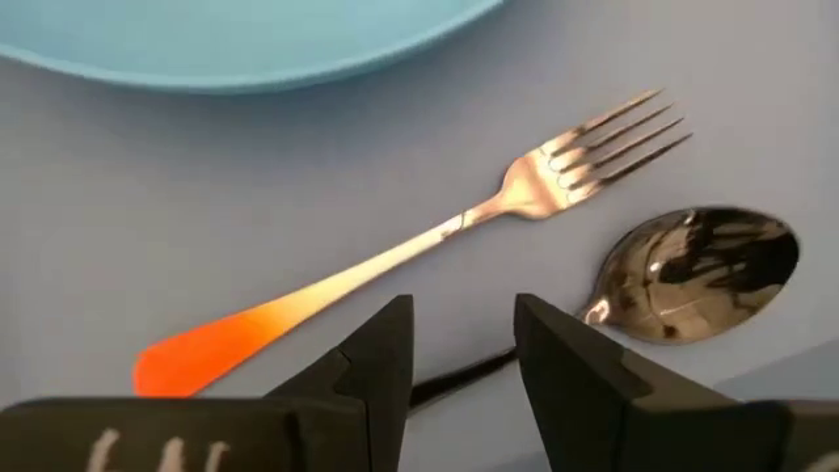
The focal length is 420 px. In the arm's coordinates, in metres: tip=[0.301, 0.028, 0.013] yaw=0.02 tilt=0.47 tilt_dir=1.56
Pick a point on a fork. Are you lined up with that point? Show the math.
Fork: at (417, 245)
Where the gripper would land: (455, 306)
Offset right in the image ~ -0.012 m
Offset up in the image ~ 0.018 m
Image right, in the arm's axes = (cos(yaw), sin(yaw)) = (cos(0.02), sin(0.02)) = (1.000, 0.020)
Image up, in the arm's axes = (-sin(yaw), cos(yaw)) = (-0.020, 1.000)
Move = offset right * image right + offset up * image up = -0.012 * (1.000, 0.020) + 0.018 * (-0.020, 1.000) = (-0.012, 0.018) m
Target = tip + move = (0.301, 0.028) + (-0.012, 0.018) = (0.289, 0.046) m
Distance to move = sqrt((-0.012)**2 + 0.018**2) = 0.022 m
Lined up (within 0.02 m)? 0.022 >= 0.02, so no
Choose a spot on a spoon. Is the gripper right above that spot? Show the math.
Spoon: at (688, 262)
Where the gripper would land: (455, 306)
Offset right in the image ~ 0.068 m
Offset up in the image ~ 0.013 m
Image right, in the arm's axes = (cos(yaw), sin(yaw)) = (cos(0.02), sin(0.02)) = (1.000, 0.020)
Image up, in the arm's axes = (-sin(yaw), cos(yaw)) = (-0.020, 1.000)
Move = offset right * image right + offset up * image up = 0.068 * (1.000, 0.020) + 0.013 * (-0.020, 1.000) = (0.068, 0.014) m
Target = tip + move = (0.301, 0.028) + (0.068, 0.014) = (0.369, 0.042) m
Distance to move = sqrt(0.068**2 + 0.014**2) = 0.069 m
Lined up (within 0.02 m)? 0.069 >= 0.02, so no
